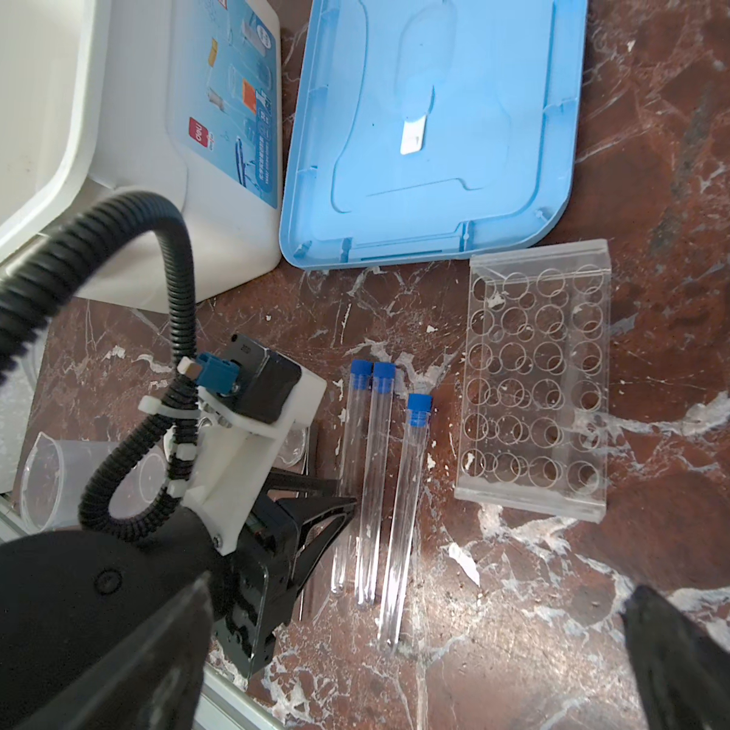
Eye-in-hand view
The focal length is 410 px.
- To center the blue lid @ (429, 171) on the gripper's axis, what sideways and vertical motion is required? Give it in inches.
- Right 0.7 in / up 2.8 in.
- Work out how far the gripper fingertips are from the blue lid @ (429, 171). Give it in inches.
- 11.3 in.
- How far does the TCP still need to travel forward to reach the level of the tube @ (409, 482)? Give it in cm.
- 16.0 cm.
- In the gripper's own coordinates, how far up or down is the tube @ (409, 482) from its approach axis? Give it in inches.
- Down 4.2 in.
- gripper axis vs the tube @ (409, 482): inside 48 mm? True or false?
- False.
